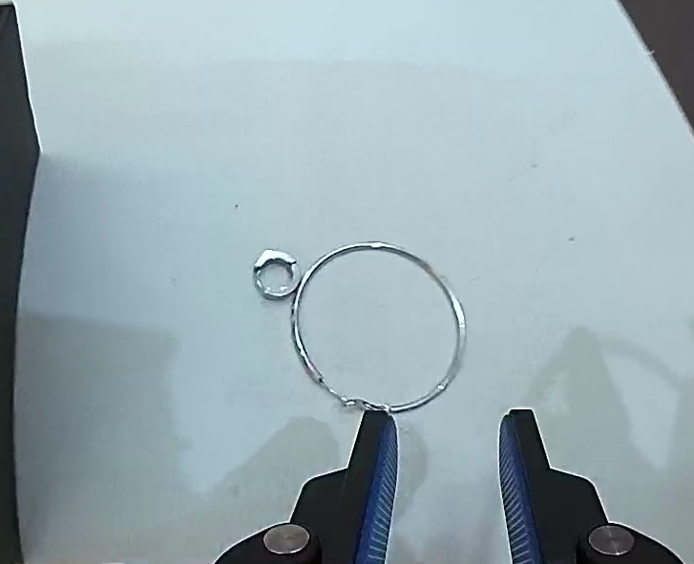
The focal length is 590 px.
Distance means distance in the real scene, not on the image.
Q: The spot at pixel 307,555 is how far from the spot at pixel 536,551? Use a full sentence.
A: The direct distance between the spot at pixel 536,551 and the spot at pixel 307,555 works out to 1.3 in.
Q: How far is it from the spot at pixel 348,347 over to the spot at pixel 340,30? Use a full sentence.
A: The spot at pixel 340,30 lies at a distance from the spot at pixel 348,347 of about 4.7 in.
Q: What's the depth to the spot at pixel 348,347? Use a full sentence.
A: Measured from the camera, the spot at pixel 348,347 is 6.3 in away.
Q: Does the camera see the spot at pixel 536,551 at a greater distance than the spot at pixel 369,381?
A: no
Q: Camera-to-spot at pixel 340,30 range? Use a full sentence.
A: The camera depth at the spot at pixel 340,30 is 8.0 in.
